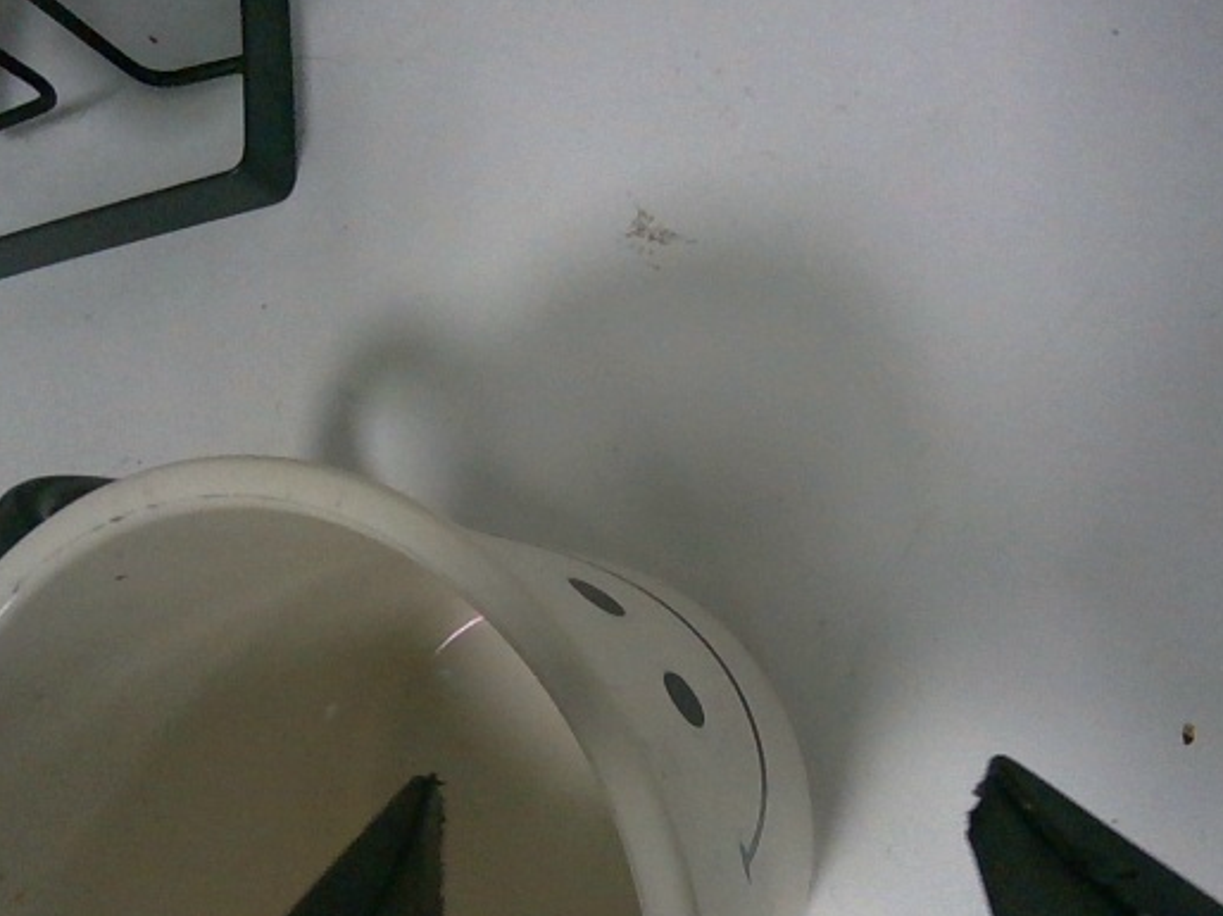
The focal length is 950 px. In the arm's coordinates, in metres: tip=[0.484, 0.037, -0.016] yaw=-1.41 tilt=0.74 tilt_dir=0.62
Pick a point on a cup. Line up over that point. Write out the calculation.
Cup: pixel (177, 698)
Spot straight below the gripper: (663, 785)
Gap right in the picture ≈ -0.071 m
Gap up in the picture ≈ 0.007 m
Picture right, in the arm's axes = (cos(yaw), sin(yaw)) = (cos(-1.41), sin(-1.41)) = (0.160, -0.987)
Picture up, in the arm's axes = (-sin(yaw), cos(yaw)) = (0.987, 0.160)
Move = gap right × picture right + gap up × picture up = -0.071 × (0.160, -0.987) + 0.007 × (0.987, 0.160) = (-0.004, 0.071) m
Goal = tip + move = (0.484, 0.037) + (-0.004, 0.071) = (0.480, 0.108) m
Length of the move = √((-0.004)² + 0.071²) = 0.071 m
Lined up to begin with (within 0.02 m)? 0.071 ≥ 0.02, so no
